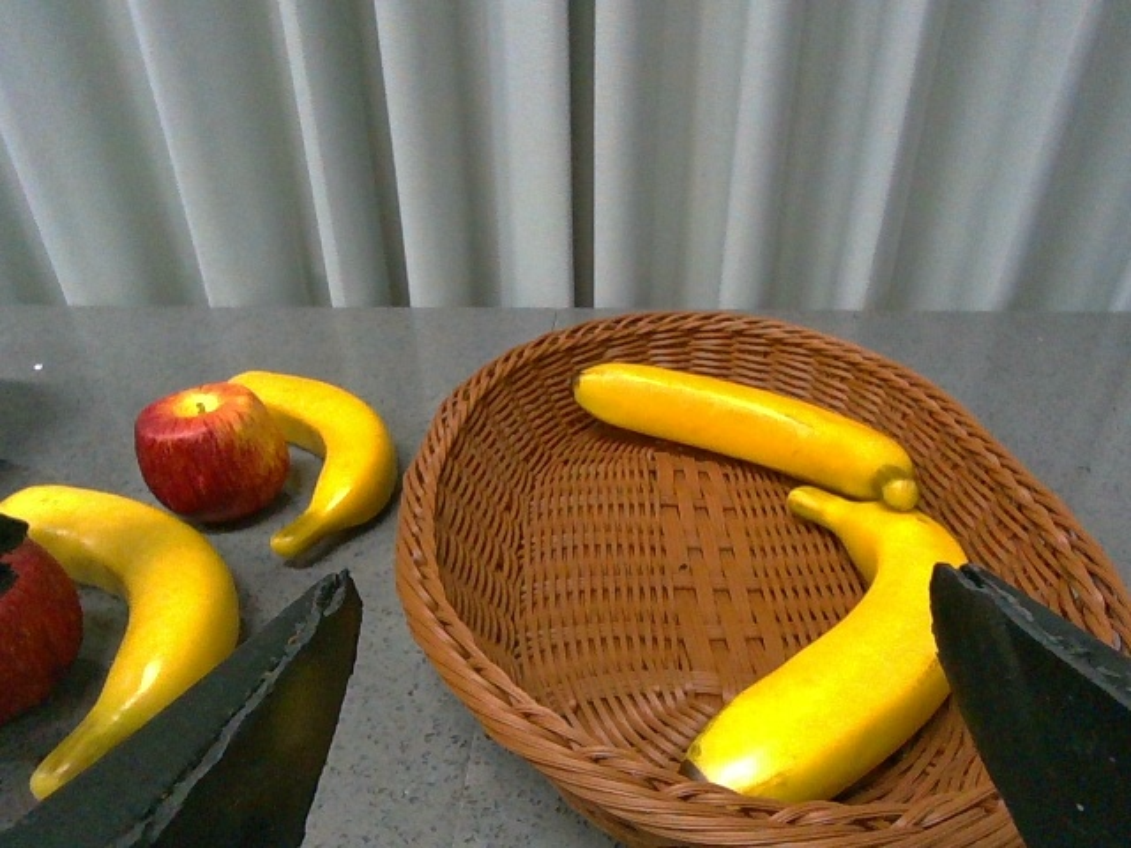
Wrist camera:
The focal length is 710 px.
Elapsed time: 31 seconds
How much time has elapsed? The elapsed time is 31 seconds.
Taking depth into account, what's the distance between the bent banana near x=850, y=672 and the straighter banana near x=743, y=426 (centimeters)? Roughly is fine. 17
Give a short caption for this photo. Fruit on a grey table and in a wicker basket
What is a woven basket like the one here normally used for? Holding or carrying things
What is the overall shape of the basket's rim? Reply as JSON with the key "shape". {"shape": "oval"}
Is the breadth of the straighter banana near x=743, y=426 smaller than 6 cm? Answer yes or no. yes
